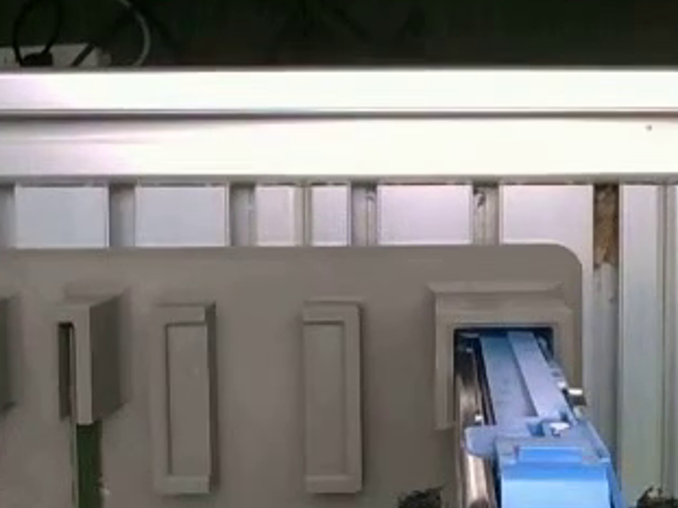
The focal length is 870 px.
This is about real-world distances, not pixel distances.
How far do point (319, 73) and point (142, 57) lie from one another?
0.90 meters

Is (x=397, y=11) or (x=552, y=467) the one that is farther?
(x=397, y=11)

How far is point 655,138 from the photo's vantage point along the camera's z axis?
0.27m

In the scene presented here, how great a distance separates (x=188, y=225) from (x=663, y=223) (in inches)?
6.12

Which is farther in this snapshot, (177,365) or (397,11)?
(397,11)

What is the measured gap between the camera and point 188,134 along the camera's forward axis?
289 millimetres

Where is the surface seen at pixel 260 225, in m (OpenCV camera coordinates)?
(-0.025, -0.010, 0.288)

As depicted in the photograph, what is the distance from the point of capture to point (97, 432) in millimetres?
292

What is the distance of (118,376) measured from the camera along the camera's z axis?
0.28m

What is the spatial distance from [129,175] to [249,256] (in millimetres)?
49

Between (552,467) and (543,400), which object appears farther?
(543,400)

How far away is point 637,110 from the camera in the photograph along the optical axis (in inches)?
10.58

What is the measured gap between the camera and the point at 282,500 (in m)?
0.29

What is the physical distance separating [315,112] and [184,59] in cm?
88.4

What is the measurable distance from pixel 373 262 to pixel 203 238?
0.06 metres

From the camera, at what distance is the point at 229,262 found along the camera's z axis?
0.28 m

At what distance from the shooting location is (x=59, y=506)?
296 millimetres

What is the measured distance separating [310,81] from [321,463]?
0.396 ft

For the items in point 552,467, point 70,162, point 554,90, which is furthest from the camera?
point 70,162

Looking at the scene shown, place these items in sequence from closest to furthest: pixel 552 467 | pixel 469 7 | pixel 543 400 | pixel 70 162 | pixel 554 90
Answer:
1. pixel 552 467
2. pixel 543 400
3. pixel 554 90
4. pixel 70 162
5. pixel 469 7

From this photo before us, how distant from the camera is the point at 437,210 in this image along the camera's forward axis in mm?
280

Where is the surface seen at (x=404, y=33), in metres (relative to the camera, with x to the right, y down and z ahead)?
(0.083, -0.280, 1.079)

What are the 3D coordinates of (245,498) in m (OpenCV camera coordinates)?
(-0.029, 0.078, 0.289)
